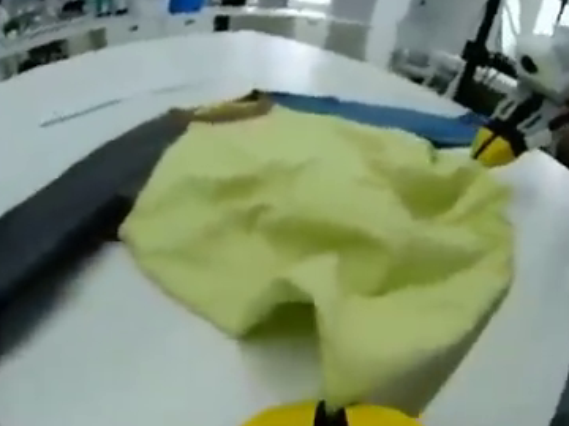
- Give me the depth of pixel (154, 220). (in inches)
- I'd say 8.3 in.
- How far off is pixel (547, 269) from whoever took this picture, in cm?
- 22.3 cm from the camera.
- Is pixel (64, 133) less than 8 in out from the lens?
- Nope.
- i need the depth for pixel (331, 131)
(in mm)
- Pixel (331, 131) sits about 358 mm away.
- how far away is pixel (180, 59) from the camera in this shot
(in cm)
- The camera is 63.7 cm from pixel (180, 59).
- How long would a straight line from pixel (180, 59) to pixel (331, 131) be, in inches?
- 18.1 in or so.
